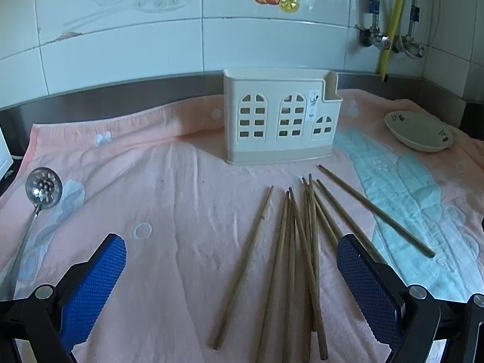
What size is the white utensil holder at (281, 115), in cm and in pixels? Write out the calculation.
Physical span ≈ 15.6 cm
Opposite edges: (282, 68), (284, 162)
Span in the image = sqrt((284 - 282)^2 + (162 - 68)^2) = 94 px
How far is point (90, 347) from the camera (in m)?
0.17
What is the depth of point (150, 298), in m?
0.22
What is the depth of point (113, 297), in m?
0.22
